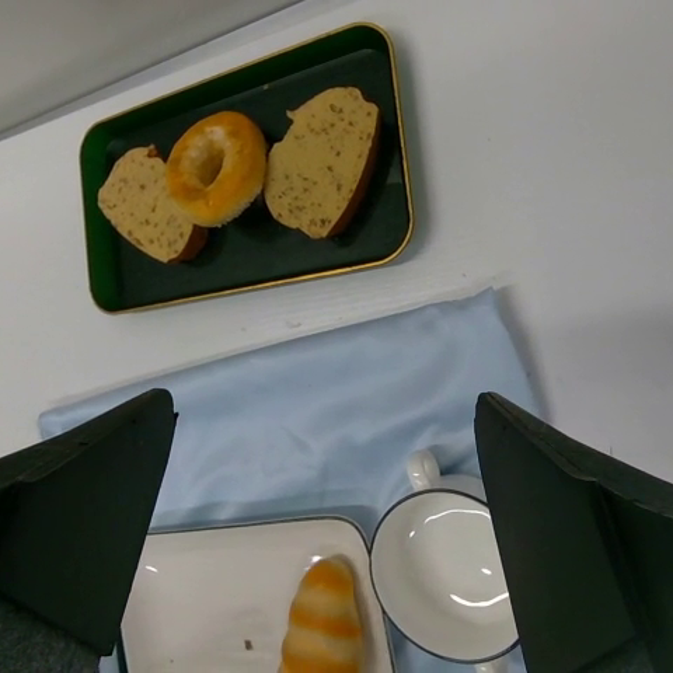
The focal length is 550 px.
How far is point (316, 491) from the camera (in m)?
0.429
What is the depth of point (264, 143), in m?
0.422
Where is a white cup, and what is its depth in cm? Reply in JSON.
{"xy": [438, 578], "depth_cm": 37.8}
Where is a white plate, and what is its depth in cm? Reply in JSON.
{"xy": [213, 589], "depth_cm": 45.5}
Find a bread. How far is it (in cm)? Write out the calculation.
Location: (323, 160)
Edges: (291, 226), (357, 88)
Size in the image = sqrt((357 - 291)**2 + (226 - 88)**2) = 153 px
Real size ~ 10.9 cm
Distance from the camera = focal length * real size / size in the image = 550 * 10.9 / 153 = 39.2 cm
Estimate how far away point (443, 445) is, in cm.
38.1
